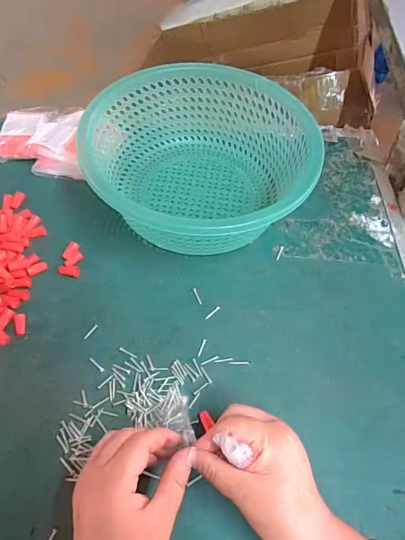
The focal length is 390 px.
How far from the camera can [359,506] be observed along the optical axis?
35.5 cm

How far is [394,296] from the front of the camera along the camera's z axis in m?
0.469

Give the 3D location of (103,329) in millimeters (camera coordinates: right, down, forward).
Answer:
(-107, 65, 427)

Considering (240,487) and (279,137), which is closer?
(240,487)

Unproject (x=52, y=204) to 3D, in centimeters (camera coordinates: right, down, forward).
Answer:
(-19.8, -8.6, 51.6)

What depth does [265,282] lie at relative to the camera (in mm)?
465

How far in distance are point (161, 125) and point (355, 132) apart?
0.305 m

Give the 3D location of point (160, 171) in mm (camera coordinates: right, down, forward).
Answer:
(-60, -138, 552)

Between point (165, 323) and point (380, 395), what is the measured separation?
0.237 metres

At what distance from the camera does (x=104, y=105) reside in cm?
47.7

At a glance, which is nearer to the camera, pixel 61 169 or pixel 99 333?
pixel 99 333

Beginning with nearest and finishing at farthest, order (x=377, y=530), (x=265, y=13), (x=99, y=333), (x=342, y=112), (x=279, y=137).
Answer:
1. (x=377, y=530)
2. (x=99, y=333)
3. (x=279, y=137)
4. (x=342, y=112)
5. (x=265, y=13)

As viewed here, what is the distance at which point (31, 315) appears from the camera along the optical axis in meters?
0.432

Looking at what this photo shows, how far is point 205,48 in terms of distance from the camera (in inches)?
51.04

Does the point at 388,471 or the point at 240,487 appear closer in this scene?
the point at 240,487

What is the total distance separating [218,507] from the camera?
339 millimetres

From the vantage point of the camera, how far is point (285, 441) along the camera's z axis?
29.3 centimetres

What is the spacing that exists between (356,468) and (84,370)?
28.1 cm

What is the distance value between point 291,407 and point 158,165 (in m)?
0.362

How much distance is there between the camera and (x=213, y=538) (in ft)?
1.087

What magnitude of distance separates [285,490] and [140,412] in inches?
6.17

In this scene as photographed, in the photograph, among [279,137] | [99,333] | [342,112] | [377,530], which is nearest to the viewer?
[377,530]

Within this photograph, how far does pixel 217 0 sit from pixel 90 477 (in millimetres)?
1369
